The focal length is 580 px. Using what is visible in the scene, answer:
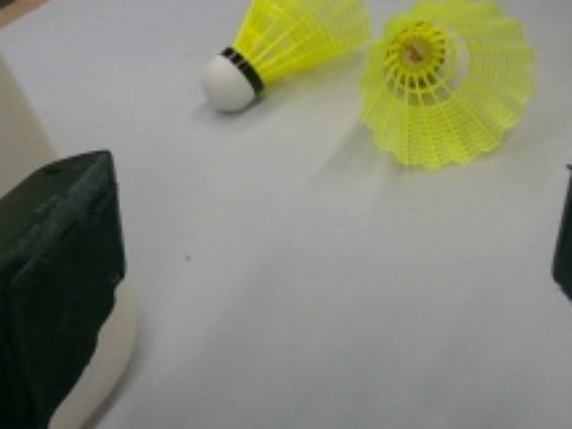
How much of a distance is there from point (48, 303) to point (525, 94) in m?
0.197

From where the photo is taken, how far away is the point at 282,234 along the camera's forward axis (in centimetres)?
21.4

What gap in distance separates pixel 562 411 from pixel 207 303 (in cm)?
11.3

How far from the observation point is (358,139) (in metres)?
0.248

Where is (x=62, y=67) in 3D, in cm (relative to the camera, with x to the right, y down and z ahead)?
(-13.6, -8.9, 35.2)

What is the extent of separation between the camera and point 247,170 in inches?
9.68

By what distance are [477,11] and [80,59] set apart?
0.801 feet

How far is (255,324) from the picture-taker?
188 millimetres

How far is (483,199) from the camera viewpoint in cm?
20.8

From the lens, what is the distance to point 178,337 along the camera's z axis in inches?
7.45

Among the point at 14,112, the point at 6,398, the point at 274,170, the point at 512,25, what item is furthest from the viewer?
the point at 274,170

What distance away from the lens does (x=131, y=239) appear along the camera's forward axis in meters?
0.228

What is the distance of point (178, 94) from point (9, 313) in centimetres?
24.6

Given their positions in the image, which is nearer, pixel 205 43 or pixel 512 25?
pixel 512 25

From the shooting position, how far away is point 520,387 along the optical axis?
155 millimetres

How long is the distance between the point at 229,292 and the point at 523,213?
10.7 centimetres

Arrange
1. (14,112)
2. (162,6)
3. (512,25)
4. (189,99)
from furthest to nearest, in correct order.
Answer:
1. (162,6)
2. (189,99)
3. (512,25)
4. (14,112)

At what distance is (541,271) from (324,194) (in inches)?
3.32

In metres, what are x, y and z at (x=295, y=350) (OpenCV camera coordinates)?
(0.003, 0.042, 0.178)

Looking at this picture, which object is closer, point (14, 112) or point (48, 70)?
point (14, 112)

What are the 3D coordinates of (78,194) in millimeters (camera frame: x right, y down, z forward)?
(-32, -3, 89)

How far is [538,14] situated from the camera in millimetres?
295

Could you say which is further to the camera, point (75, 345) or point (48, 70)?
point (48, 70)
